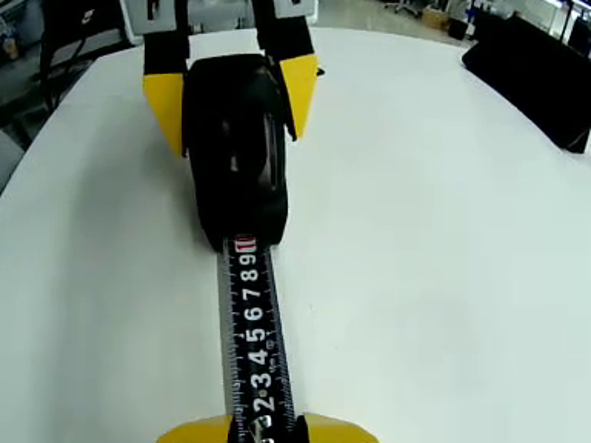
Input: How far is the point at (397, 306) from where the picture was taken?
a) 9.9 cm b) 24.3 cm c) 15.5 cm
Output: c
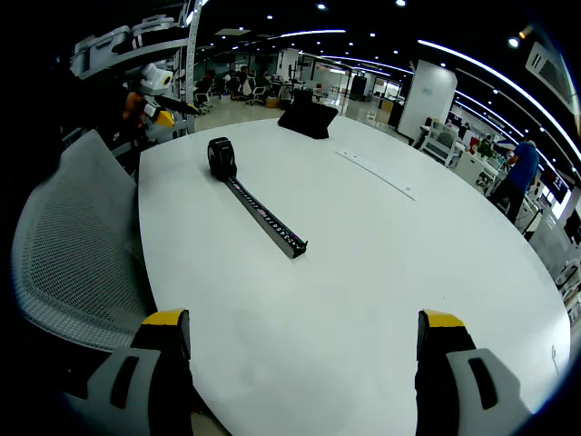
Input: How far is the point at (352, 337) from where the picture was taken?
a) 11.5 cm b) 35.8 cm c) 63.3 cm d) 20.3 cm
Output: d
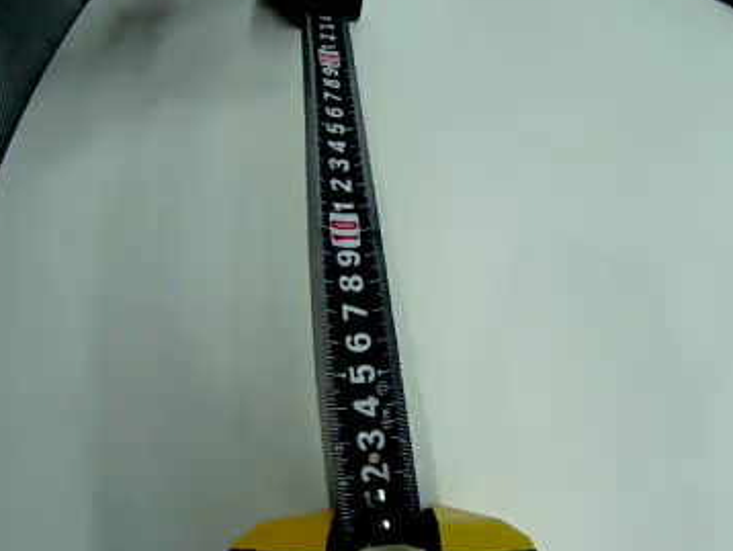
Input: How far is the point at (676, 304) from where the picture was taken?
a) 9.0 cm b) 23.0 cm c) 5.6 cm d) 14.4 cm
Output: d
